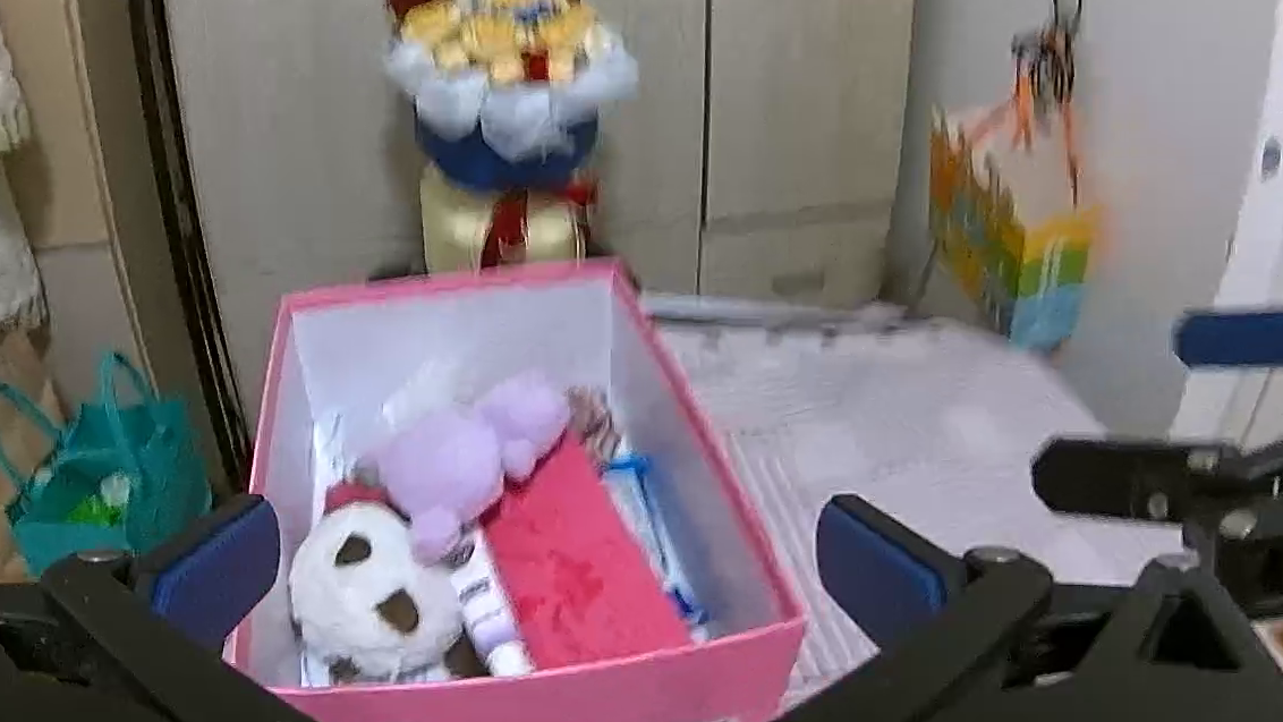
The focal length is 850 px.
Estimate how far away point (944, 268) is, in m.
1.153
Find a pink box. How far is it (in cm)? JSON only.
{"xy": [375, 355], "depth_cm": 51.7}
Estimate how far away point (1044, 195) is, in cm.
82.4
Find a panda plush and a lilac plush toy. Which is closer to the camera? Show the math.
Panda plush: at (382, 616), depth ≈ 35.1 cm
Lilac plush toy: at (451, 463), depth ≈ 40.4 cm
Compare the depths: 35.1 < 40.4
Answer: panda plush
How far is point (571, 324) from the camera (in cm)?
52.8
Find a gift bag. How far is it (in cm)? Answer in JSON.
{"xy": [124, 483], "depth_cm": 99.3}
